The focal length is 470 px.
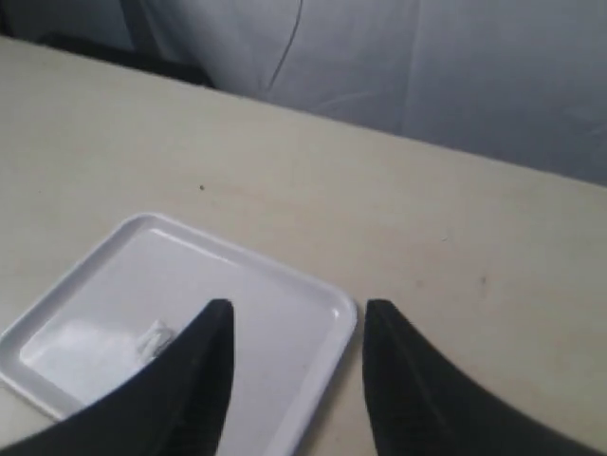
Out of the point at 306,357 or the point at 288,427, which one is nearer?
the point at 288,427

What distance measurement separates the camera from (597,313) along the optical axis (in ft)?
1.316

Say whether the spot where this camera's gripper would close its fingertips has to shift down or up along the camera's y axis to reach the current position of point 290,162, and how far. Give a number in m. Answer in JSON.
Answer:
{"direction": "up", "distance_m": 0.085}

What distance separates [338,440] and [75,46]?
110.9cm

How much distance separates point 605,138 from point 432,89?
0.706ft

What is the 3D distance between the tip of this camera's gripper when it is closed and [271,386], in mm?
266

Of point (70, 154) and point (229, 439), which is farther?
point (70, 154)

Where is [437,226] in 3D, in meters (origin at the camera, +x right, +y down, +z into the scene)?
(0.138, 0.019, 0.476)

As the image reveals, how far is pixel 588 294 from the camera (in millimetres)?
414

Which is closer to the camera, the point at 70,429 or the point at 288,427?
the point at 70,429

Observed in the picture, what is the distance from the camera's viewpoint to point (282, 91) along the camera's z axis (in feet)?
2.617

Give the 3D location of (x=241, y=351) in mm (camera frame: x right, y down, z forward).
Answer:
(-50, 118, 383)

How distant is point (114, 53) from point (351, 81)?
25.70 inches

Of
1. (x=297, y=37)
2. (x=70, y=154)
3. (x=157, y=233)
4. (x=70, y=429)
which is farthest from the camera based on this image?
(x=297, y=37)

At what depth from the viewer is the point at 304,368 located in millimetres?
373

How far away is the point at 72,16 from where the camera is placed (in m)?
1.108

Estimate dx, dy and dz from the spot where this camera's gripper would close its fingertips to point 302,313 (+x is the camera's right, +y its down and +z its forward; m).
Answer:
(0.000, 0.060, 0.287)

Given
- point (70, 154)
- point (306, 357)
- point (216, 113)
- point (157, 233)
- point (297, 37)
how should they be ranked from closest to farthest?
1. point (306, 357)
2. point (157, 233)
3. point (70, 154)
4. point (216, 113)
5. point (297, 37)

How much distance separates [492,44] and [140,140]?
1.460 feet

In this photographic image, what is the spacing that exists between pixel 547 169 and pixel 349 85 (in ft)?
0.988

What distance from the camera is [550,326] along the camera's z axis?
39.5 cm

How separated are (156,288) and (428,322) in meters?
0.244

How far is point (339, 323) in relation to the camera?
39.6cm

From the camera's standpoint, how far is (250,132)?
599 mm

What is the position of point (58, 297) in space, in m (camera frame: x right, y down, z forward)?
(-0.218, 0.080, 0.423)

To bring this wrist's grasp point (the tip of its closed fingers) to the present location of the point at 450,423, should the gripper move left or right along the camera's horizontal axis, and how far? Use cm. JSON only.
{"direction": "right", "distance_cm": 2.2}

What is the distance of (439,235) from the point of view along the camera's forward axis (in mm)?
467
